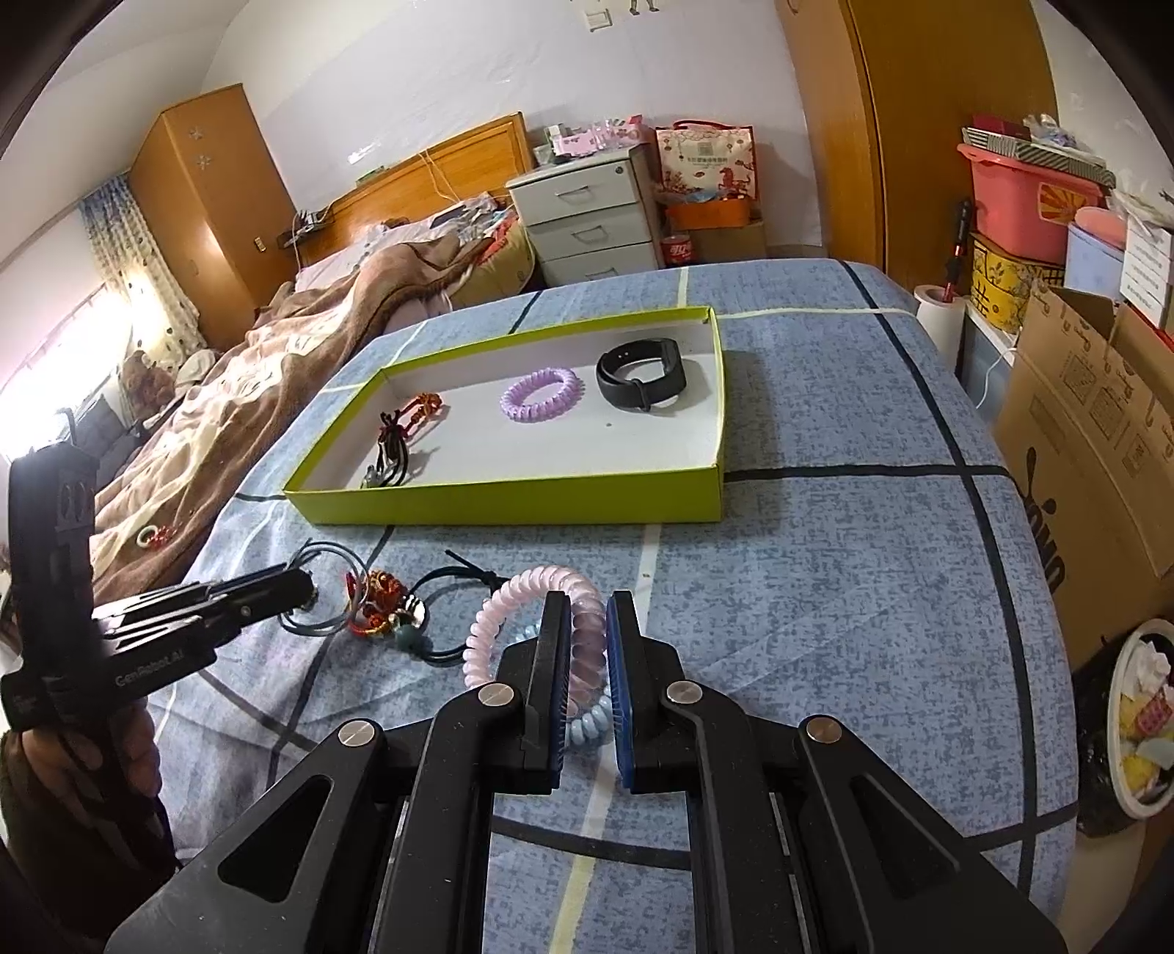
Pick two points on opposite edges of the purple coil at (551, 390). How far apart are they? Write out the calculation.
Real size ≈ 5.2 cm
Endpoints: (505, 414), (578, 377)
Size in pixels = sqrt((578 - 505)^2 + (414 - 377)^2) = 82 px
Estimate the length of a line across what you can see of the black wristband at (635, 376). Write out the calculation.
Real size ≈ 4.9 cm
Endpoints: (599, 387), (682, 364)
Size in pixels = sqrt((682 - 599)^2 + (387 - 364)^2) = 86 px
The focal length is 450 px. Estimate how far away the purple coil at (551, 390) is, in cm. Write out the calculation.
Distance = focal length * real size / size in pixels = 450 * 5.2 / 82 = 28.5 cm
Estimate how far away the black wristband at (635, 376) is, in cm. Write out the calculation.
Distance = focal length * real size / size in pixels = 450 * 4.9 / 86 = 25.6 cm
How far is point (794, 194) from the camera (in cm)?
130.3
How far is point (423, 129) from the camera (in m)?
1.40
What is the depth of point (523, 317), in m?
0.41
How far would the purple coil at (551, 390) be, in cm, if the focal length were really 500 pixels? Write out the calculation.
Distance = focal length * real size / size in pixels = 500 * 5.2 / 82 = 31.7 cm
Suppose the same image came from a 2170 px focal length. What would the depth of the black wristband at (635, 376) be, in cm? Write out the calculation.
Distance = focal length * real size / size in pixels = 2170 * 4.9 / 86 = 123.6 cm
